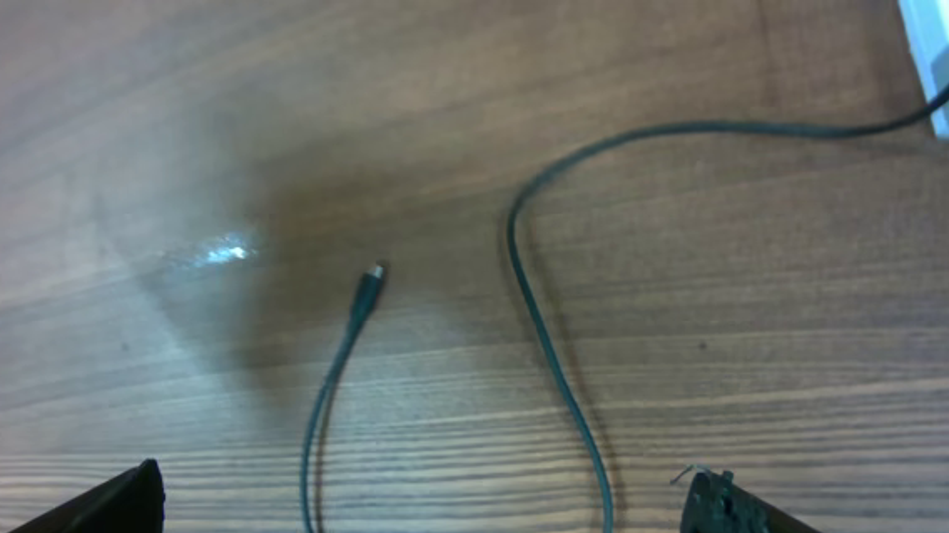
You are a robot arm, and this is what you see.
Input: From the jaws, how far left or right is the white power strip?
Output: 0.204 metres right
Input: Compute the up-down displacement of the white power strip from the gripper's pointing axis in the gripper's frame.
Output: 0.078 metres up
Input: How far ahead of your fingertips is the white power strip, counting only the way the gripper faces?
Output: 0.175 metres
